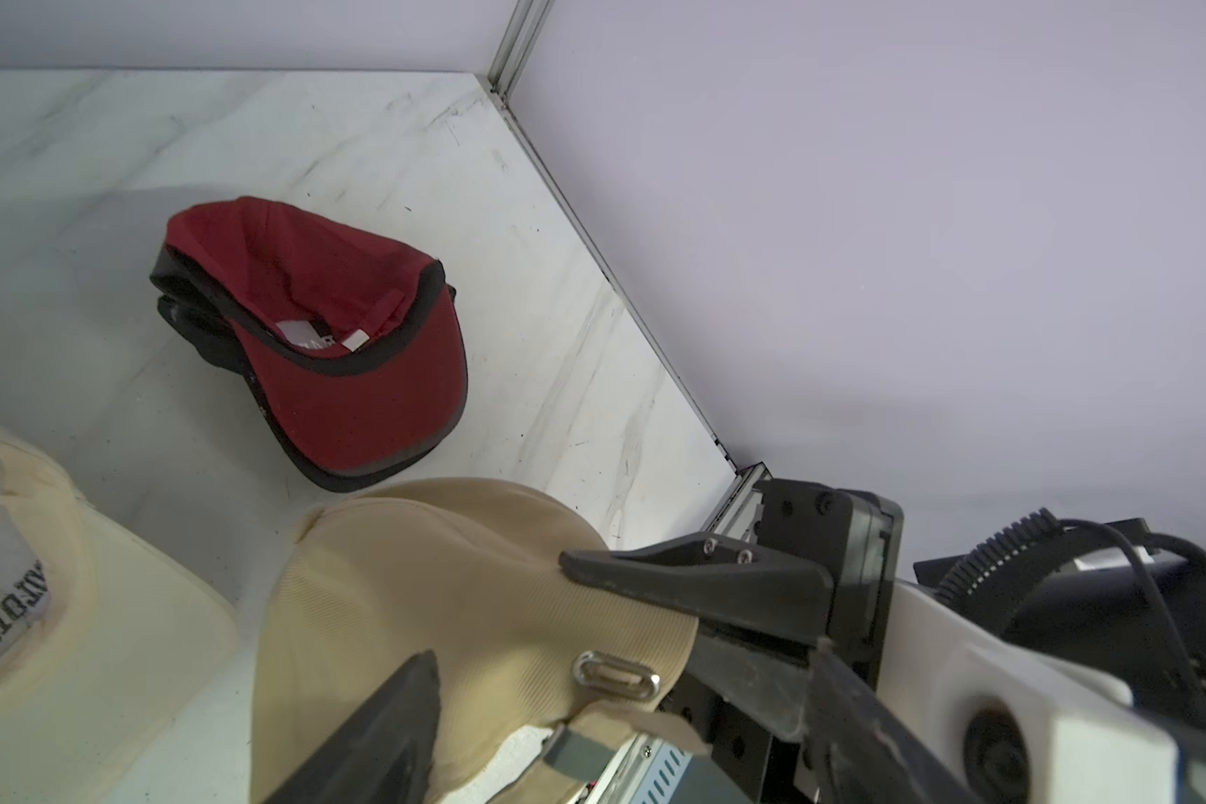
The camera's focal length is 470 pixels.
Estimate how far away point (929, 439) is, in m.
0.64
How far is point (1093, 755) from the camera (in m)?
0.08
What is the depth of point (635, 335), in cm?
72.9
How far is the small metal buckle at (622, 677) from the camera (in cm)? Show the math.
Actual size ≈ 2.5 cm
Edge pixels: (573, 663), (659, 689)
Size in the image = √((659 − 573)² + (689 − 663)²) = 90 px
Distance = focal length × actual size ÷ size in the image = 470 × 2.5 ÷ 90 = 13.1 cm
